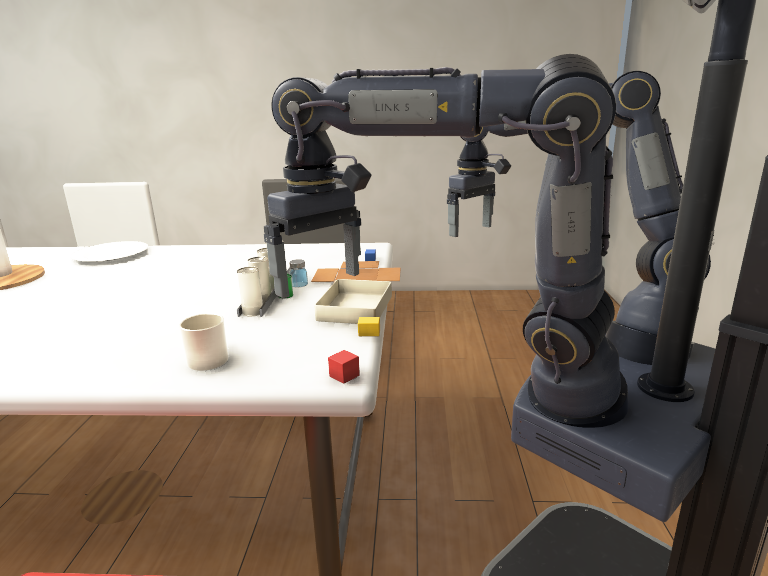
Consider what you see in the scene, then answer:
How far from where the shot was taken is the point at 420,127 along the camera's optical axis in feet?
1.978

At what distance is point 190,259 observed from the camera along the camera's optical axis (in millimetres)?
1842

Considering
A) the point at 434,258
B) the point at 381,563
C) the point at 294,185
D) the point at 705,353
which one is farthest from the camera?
the point at 434,258

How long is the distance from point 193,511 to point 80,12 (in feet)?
9.904

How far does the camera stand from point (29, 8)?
310.5cm

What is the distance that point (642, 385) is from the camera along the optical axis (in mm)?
910

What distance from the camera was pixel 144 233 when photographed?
8.705 ft

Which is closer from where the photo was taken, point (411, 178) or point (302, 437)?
point (302, 437)

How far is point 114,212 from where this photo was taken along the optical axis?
8.602 ft

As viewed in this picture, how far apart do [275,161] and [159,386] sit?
255.5 centimetres

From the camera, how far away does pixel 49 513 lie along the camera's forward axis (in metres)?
1.737

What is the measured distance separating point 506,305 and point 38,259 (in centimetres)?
251.8

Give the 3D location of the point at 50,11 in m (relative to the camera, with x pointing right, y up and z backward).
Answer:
(-2.015, 1.670, -3.105)

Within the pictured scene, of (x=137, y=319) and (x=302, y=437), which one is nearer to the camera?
(x=137, y=319)

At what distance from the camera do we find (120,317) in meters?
1.360

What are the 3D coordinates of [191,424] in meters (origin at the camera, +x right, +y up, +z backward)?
(-0.821, -0.582, -2.193)

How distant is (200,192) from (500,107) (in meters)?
3.215

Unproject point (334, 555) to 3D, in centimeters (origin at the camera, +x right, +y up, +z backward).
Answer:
(-11.4, -61.8, -118.7)

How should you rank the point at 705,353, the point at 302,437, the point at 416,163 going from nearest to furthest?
the point at 705,353 → the point at 302,437 → the point at 416,163

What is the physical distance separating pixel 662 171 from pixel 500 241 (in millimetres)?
2484

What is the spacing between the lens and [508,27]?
9.876ft

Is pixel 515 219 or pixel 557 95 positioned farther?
pixel 515 219

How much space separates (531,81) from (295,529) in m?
1.536
